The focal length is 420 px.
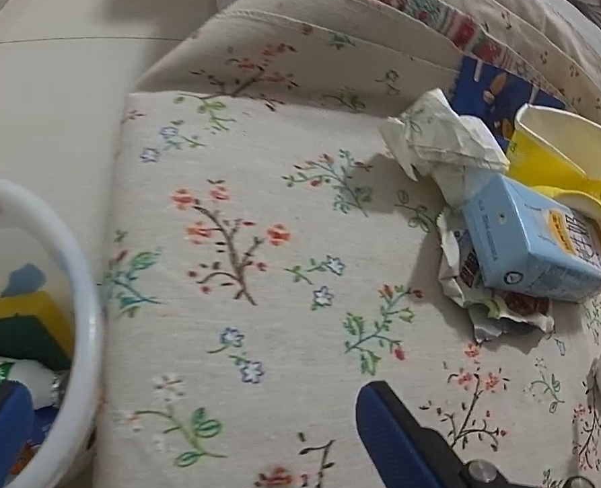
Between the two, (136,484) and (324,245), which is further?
(324,245)

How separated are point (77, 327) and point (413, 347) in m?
0.15

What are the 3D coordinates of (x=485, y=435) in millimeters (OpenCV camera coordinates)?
(96, 88, 172)

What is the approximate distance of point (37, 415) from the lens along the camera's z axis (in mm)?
241

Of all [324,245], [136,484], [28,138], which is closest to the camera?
[136,484]

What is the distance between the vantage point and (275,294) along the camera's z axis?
0.17 metres

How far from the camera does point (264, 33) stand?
8.37 inches

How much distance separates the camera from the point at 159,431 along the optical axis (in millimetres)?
128

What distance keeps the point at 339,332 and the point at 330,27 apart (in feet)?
0.54

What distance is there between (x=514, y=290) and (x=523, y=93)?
0.493 ft

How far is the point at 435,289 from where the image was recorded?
0.673ft

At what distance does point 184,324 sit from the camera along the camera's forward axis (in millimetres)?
152

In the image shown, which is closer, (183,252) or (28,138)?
(183,252)

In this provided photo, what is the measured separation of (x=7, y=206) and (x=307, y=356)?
6.44 inches

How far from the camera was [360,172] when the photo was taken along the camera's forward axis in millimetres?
231

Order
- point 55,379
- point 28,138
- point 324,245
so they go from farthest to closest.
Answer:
1. point 28,138
2. point 55,379
3. point 324,245

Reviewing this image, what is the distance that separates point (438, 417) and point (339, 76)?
19.4 cm

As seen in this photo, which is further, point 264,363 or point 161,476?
point 264,363

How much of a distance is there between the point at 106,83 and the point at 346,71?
0.60m

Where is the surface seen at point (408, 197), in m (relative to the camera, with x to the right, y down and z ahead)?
(0.064, -0.027, 0.234)

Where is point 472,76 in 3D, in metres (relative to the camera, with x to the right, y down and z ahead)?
(0.123, -0.112, 0.250)

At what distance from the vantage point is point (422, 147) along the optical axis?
20.9 centimetres

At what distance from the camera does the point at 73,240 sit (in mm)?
165
